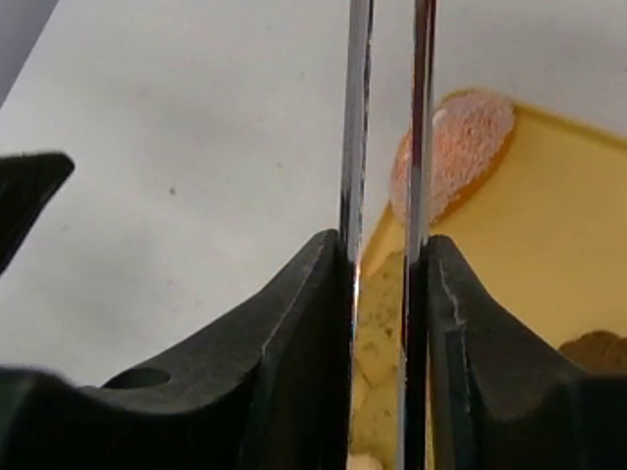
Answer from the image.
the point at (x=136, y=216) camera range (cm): 65.9
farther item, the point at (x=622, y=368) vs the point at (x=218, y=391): point at (x=622, y=368)
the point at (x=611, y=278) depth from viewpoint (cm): 46.0
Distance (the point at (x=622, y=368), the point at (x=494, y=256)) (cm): 13.6
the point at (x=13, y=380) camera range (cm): 3.7
